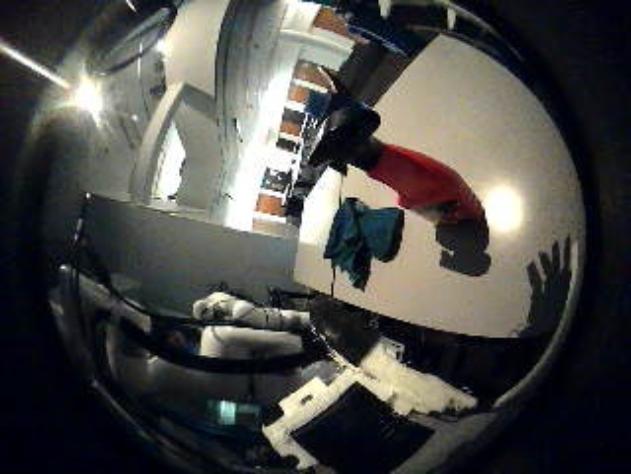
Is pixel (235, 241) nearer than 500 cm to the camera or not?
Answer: Yes.
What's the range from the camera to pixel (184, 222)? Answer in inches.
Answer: About 73 in.
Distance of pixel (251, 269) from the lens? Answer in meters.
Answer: About 2.31 m.
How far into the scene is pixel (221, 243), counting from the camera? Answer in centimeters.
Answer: About 211 cm.
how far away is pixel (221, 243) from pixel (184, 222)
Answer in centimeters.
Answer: About 71 cm.
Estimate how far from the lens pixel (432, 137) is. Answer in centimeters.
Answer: About 26 cm.
